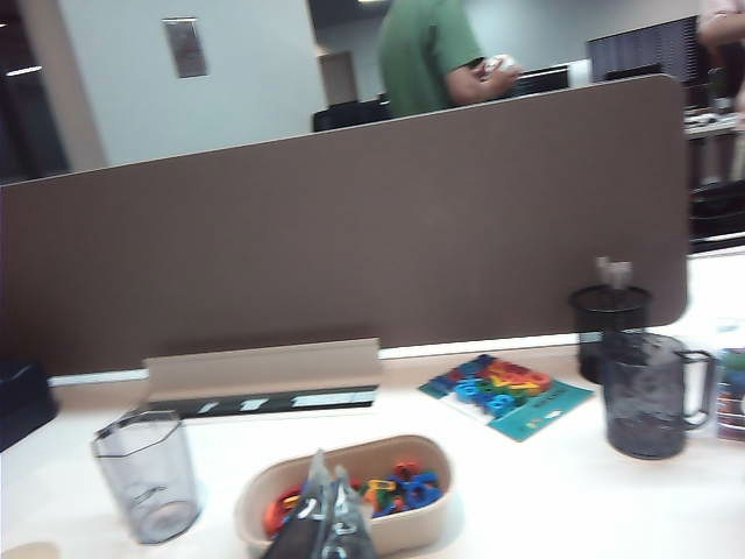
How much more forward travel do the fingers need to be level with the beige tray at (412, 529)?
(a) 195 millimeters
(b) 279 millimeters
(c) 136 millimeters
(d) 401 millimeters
a
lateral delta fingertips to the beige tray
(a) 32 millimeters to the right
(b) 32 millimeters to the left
a
